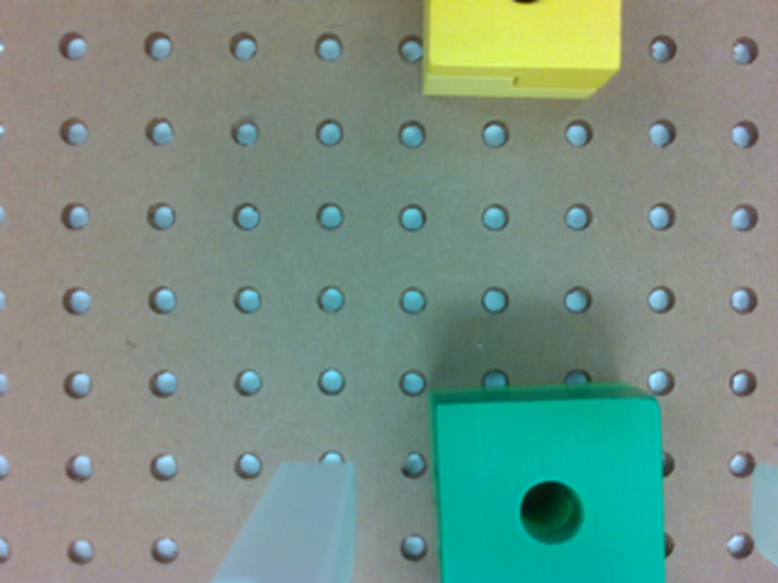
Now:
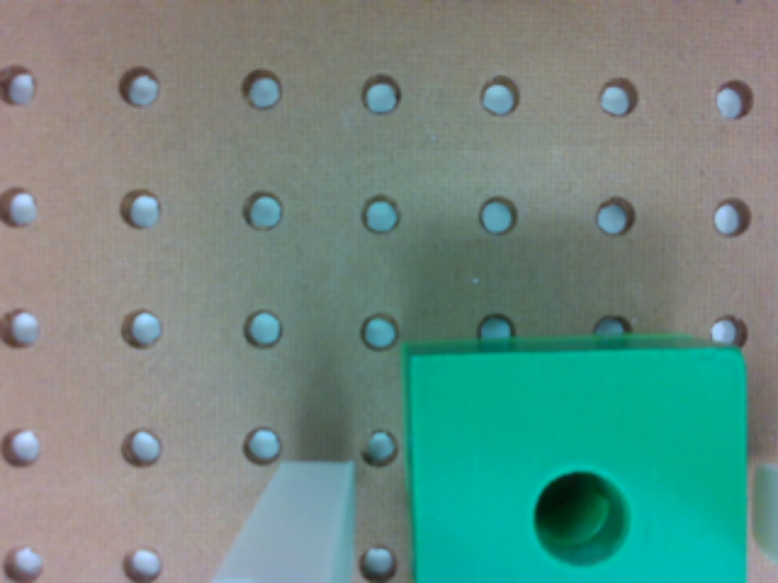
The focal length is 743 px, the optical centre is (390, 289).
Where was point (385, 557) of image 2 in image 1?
[419, 542]
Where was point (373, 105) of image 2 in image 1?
[406, 223]
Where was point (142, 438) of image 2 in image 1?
[248, 459]
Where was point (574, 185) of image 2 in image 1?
[549, 278]
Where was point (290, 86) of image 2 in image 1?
[349, 213]
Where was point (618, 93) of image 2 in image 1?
[579, 213]
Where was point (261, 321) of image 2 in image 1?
[329, 376]
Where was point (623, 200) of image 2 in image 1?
[583, 288]
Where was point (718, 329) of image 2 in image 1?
[654, 378]
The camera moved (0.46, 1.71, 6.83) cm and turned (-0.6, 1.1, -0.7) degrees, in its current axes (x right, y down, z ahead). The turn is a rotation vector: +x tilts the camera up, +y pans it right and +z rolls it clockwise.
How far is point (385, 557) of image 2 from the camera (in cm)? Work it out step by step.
Match in image 1: (419, 542)
Lens distortion: small
Corrected for the turn = (419, 542) rotated by (0.6, -1.1, 0.7) degrees = (402, 533)
Disparity in y = 533 - 557 = -24 px
Pixels from centre = 533 - 289 = 244 px
Depth = (focal length * move down - pixels from centre * move ahead) / disparity = (743 * 1.71 - 244 * 6.83) / (-24) = (1270.53 - 1666.52) / (-24) = -395.99 / (-24) = 16.5 cm
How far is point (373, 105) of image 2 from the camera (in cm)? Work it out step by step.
Match in image 1: (406, 223)
Lens distortion: small
Corrected for the turn = (406, 223) rotated by (0.6, -1.1, 0.7) degrees = (393, 215)
Disparity in y = 215 - 105 = 110 px
Pixels from centre = 215 - 289 = -74 px
Depth = (focal length * move down - pixels from centre * move ahead) / disparity = (743 * 1.71 - (-74) * 6.83) / 110 = (1270.53 - (-505.42)) / 110 = 1775.95 / 110 = 16.1 cm
